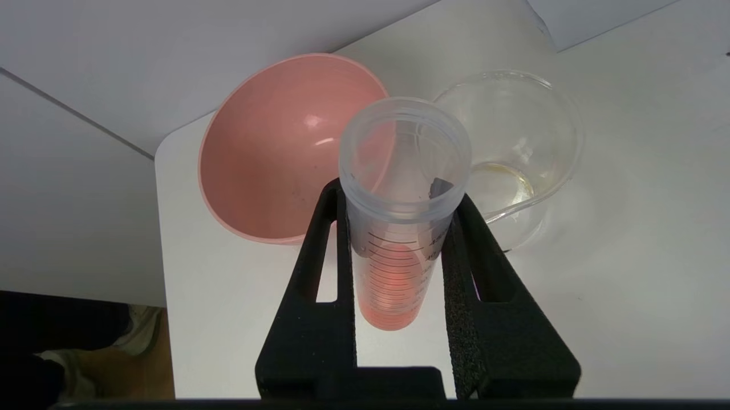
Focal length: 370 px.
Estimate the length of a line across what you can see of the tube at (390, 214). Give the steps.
Actual size: about 2.9 cm
Endpoints: (347, 214), (453, 214)
Size in the image = 453 - 347 = 106 px
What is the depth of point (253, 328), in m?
0.30
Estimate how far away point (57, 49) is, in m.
0.28
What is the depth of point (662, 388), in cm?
21.6
